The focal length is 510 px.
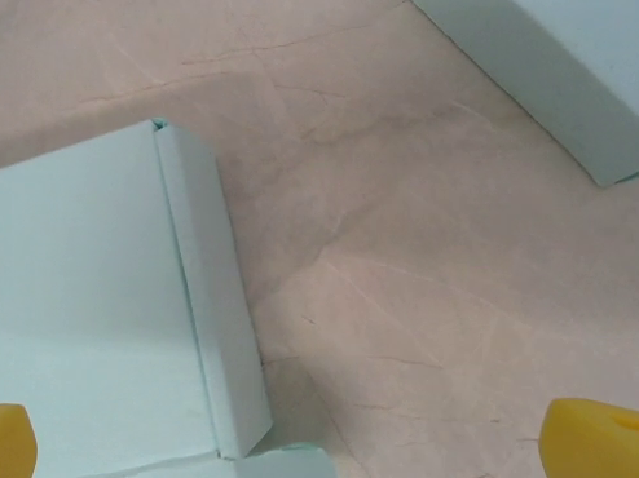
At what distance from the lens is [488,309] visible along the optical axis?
172 millimetres

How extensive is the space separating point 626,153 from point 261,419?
0.438 feet

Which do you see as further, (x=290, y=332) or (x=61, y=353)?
(x=290, y=332)

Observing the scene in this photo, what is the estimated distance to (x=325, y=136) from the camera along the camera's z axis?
185mm

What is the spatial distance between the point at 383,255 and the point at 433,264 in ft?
0.06

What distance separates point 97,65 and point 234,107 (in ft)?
0.21

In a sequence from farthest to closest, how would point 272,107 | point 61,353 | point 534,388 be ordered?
point 272,107, point 534,388, point 61,353

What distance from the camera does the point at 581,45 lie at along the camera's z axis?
134 millimetres

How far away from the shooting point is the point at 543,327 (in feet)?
0.56

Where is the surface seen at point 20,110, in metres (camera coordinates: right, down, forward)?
(-0.128, -0.055, 0.206)

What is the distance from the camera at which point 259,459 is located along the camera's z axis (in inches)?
5.69

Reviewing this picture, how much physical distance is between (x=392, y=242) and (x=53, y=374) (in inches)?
4.59

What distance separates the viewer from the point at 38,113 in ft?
0.67

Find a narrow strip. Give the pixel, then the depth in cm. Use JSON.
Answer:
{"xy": [214, 300], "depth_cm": 14.8}

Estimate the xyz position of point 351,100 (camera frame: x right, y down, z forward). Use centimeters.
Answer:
(1.1, -5.0, 18.5)

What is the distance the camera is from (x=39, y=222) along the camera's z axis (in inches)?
5.94

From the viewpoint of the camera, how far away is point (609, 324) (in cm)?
16.6

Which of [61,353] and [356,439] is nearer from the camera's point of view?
[61,353]
